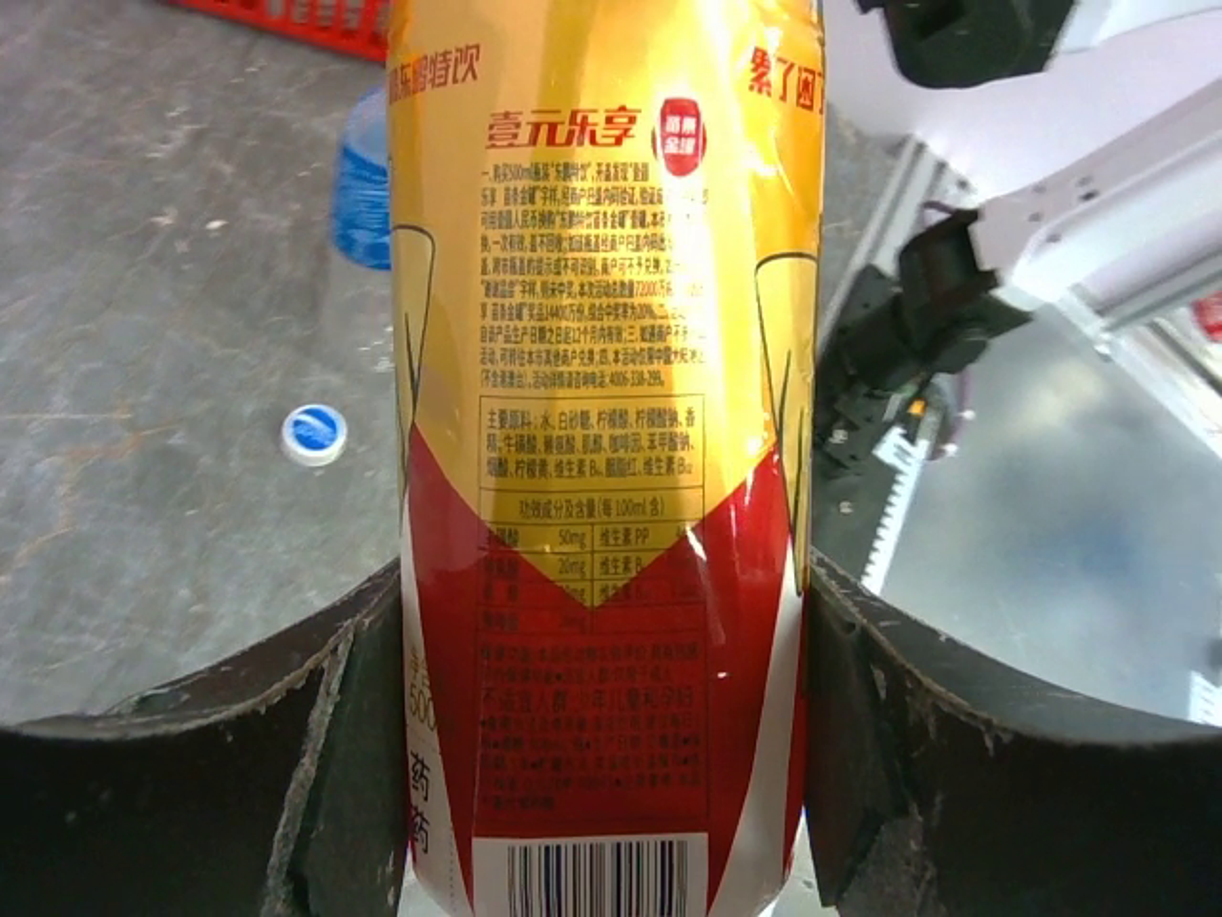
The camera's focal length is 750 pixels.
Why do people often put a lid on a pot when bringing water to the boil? A lid traps heat, so the water boils sooner.
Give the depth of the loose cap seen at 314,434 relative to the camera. The image puts the loose cap seen at 314,434 at a depth of 39.0 cm.
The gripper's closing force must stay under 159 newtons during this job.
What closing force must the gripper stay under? 159 newtons
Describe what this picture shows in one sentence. A black gripper holds a yellow and red drink package with Chinese text and a barcode above a grey surface, with a small blue and white cap lying nearby and black and white equipment to the right.
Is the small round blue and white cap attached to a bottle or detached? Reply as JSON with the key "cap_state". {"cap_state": "detached"}
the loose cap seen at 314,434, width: Measured across, the loose cap seen at 314,434 comes to 3.2 cm.
